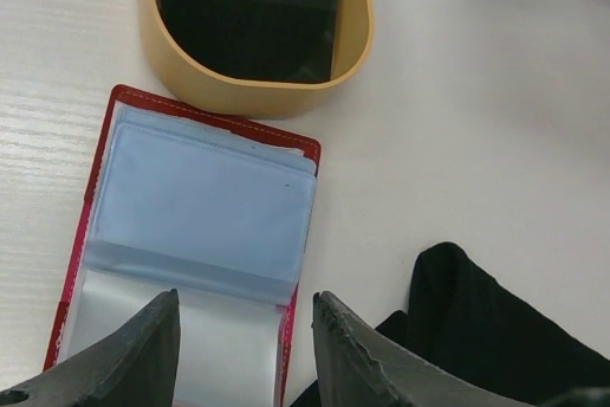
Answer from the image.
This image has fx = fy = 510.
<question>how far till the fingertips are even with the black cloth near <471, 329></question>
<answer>4 cm.</answer>
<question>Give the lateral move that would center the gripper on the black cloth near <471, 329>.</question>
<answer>Right 11 cm.</answer>
